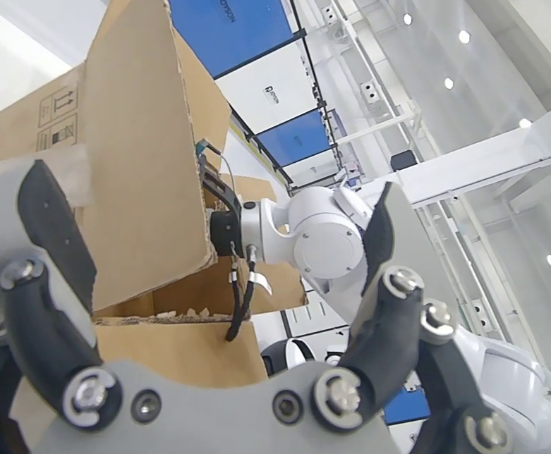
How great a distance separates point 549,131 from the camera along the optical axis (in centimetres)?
532.0

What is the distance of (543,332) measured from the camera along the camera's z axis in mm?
6785

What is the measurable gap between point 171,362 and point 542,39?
22.833 ft

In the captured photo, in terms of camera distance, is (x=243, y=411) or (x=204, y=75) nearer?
(x=243, y=411)

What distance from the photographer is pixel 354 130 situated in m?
6.591

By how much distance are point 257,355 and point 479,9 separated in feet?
24.381

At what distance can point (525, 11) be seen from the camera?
201.43 inches

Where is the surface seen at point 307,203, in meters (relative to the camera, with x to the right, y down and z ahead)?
(0.037, -0.028, 0.398)

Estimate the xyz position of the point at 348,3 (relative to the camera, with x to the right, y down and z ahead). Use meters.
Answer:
(1.459, -4.258, 6.132)

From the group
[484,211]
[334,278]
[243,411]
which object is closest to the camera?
[243,411]

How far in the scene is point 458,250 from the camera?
7481mm

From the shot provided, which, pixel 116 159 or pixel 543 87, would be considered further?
pixel 543 87

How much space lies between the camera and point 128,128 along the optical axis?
20.4 cm

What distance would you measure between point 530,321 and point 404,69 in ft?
16.747

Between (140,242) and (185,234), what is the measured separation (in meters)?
0.035

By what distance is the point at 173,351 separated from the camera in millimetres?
287

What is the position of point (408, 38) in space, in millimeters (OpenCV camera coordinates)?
(2565, -3593, 6378)

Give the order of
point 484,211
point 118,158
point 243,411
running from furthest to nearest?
point 484,211 > point 118,158 > point 243,411

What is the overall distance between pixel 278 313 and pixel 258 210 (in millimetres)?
2949

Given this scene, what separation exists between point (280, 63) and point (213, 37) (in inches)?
30.75

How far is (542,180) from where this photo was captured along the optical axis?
253.19 inches

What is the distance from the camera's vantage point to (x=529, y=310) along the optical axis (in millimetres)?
6901
